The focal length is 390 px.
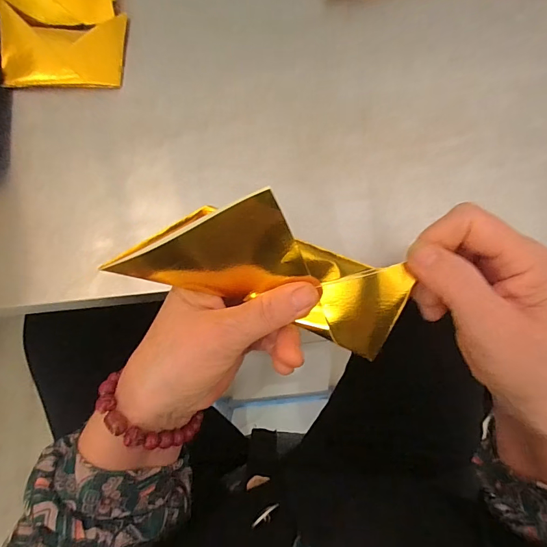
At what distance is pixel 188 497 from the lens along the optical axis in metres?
0.29

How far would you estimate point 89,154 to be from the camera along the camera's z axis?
1.033ft

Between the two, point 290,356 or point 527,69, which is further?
point 527,69

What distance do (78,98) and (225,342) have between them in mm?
249

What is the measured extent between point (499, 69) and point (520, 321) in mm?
247

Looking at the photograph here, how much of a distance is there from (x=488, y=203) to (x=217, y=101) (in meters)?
0.23

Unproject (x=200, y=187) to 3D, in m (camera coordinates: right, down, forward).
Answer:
(-0.059, -0.069, 0.310)

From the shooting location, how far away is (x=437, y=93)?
1.059 feet

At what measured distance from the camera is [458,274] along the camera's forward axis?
0.634 ft

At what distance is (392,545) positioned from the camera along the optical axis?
1.250ft

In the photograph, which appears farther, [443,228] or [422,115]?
[422,115]

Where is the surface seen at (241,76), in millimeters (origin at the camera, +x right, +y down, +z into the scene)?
(-27, -167, 329)

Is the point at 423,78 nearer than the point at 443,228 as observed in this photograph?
No

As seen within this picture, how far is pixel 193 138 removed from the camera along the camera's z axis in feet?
1.05

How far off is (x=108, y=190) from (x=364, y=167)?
0.20 metres

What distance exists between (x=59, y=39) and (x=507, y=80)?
374mm

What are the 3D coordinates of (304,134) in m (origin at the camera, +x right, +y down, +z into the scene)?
(0.025, -0.114, 0.319)

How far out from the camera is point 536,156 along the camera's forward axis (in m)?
0.31

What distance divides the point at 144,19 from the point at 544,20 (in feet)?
1.16

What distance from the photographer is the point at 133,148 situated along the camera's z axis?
313 mm

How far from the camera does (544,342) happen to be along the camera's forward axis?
0.635 ft
